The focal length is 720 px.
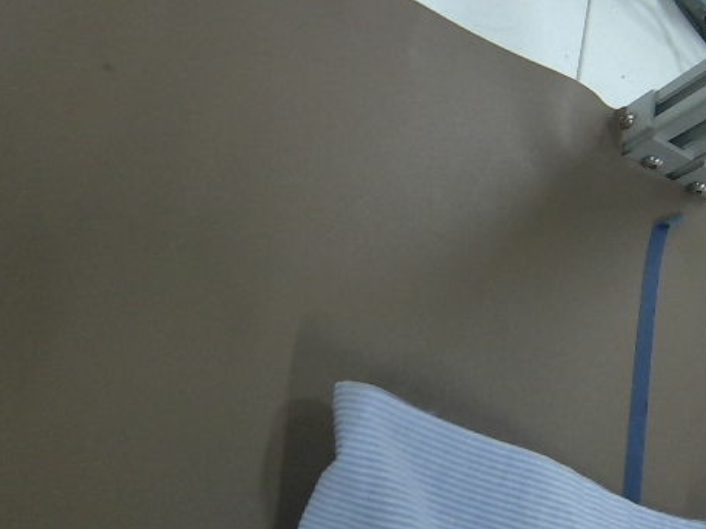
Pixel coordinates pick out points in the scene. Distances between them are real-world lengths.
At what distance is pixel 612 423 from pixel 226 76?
23.3 cm

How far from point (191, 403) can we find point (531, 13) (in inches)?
16.87

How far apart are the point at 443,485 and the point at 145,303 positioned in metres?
0.129

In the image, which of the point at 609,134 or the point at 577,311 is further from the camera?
the point at 609,134

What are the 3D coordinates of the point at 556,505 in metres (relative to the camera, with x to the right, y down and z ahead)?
(0.078, 0.093, 0.280)

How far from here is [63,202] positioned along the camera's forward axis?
26.2 cm

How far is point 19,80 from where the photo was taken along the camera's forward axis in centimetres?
26.9

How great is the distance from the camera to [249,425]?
0.265m

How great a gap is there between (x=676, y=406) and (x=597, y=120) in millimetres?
154

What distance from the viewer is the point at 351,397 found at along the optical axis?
25.8 cm

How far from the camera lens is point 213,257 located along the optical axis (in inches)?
10.98

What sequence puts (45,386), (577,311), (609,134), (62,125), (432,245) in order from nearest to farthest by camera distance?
(45,386)
(62,125)
(432,245)
(577,311)
(609,134)

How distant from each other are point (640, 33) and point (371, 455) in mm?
493

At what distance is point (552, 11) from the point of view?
0.560 m

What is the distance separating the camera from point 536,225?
350 millimetres

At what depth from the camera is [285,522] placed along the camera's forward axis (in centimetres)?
26.1

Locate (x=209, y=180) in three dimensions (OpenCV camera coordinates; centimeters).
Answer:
(-5.8, -3.4, 28.8)

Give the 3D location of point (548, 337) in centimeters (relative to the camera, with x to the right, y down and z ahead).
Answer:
(9.0, 3.4, 33.1)

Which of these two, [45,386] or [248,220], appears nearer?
[45,386]

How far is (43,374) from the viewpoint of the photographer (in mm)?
242

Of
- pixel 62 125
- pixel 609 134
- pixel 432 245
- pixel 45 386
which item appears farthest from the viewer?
pixel 609 134

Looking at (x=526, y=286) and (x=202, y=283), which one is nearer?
(x=202, y=283)

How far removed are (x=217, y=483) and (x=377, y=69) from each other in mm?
200
